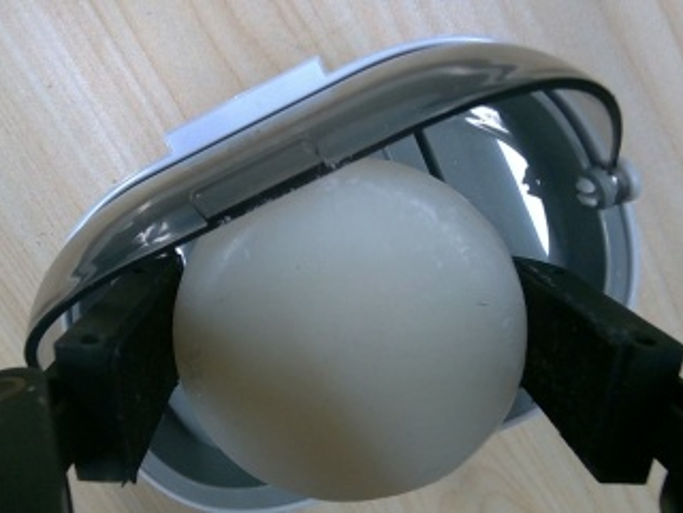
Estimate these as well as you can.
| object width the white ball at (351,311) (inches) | 2.5 |
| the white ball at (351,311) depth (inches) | 3.1 |
